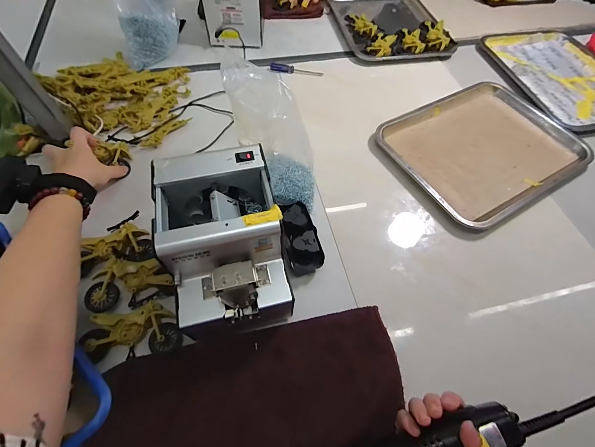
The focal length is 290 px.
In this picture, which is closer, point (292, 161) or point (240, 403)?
point (240, 403)

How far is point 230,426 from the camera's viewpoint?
317 mm

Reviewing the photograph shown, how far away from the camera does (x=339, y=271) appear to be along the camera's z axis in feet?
1.376

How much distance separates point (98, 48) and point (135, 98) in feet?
0.902

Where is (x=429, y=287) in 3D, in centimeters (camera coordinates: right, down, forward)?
(28.7, 13.8, 64.0)

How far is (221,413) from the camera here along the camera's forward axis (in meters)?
0.325

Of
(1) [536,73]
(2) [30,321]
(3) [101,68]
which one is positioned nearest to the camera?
(2) [30,321]

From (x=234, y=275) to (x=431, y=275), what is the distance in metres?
0.489

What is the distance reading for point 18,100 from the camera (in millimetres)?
441

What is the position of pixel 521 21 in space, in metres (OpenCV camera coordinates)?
(0.618, -0.558, 0.808)

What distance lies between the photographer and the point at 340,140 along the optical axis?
1.978 ft

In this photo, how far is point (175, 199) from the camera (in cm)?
33.9

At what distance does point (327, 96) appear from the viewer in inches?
24.93

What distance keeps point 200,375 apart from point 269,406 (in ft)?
0.289

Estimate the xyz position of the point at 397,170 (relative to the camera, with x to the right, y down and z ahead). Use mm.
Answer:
(178, -94, 518)

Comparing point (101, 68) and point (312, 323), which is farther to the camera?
point (101, 68)

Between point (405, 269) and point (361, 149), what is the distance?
0.958 feet

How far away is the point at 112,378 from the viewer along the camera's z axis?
1.077 feet

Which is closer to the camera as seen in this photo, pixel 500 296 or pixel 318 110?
pixel 500 296

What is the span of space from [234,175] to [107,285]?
0.220 m

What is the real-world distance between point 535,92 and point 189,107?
741 mm

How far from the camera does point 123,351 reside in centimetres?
36.2

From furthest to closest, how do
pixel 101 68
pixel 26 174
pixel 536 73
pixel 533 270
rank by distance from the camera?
pixel 536 73
pixel 101 68
pixel 533 270
pixel 26 174
